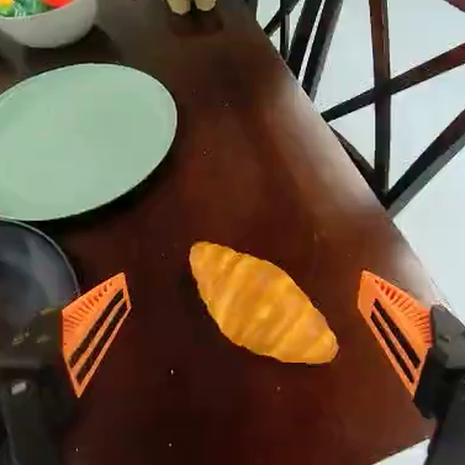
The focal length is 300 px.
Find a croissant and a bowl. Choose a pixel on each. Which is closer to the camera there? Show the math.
Croissant: at (260, 308), depth ≈ 21.6 cm
Bowl: at (57, 27), depth ≈ 39.4 cm
Comparison: 21.6 < 39.4
Answer: croissant
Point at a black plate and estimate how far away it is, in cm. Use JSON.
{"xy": [25, 274], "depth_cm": 27.8}
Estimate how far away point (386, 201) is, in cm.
58.8
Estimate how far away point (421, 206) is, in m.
1.12
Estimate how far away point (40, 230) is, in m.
0.30
